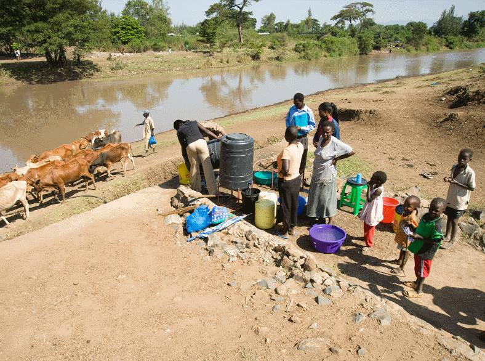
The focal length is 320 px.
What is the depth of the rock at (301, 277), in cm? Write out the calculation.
Edge pixels: (292, 275), (309, 275)
Physical size ~ 22.6 cm
Size in the image = 309 - 292 = 17 px
Depth = focal length * physical size / size in the image = 320 * 22.6 / 17 = 425.4 cm
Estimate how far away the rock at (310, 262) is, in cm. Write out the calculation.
Edge pixels: (309, 253), (309, 271)
Physical size ~ 23.3 cm
Size in the image = 271 - 253 = 18 px
Depth = focal length * physical size / size in the image = 320 * 23.3 / 18 = 414.2 cm
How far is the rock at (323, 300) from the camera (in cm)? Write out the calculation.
Edge pixels: (316, 296), (330, 303)
Physical size ~ 18.1 cm
Size in the image = sqrt((330 - 316)**2 + (303 - 296)**2) = 16 px
Depth = focal length * physical size / size in the image = 320 * 18.1 / 16 = 362.0 cm
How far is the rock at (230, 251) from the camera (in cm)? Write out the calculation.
Edge pixels: (223, 251), (239, 251)
Physical size ~ 23.9 cm
Size in the image = 239 - 223 = 16 px
Depth = focal length * physical size / size in the image = 320 * 23.9 / 16 = 478.0 cm
